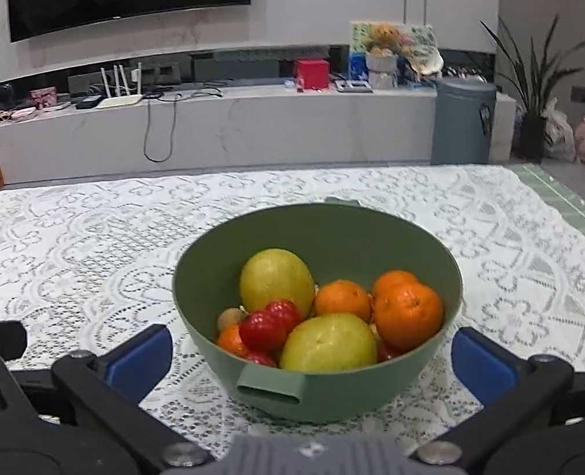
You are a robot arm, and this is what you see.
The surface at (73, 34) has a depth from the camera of 5.7 feet.
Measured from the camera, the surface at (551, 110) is 5.9 feet away.
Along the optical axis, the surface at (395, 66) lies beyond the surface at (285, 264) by 4.7 feet.
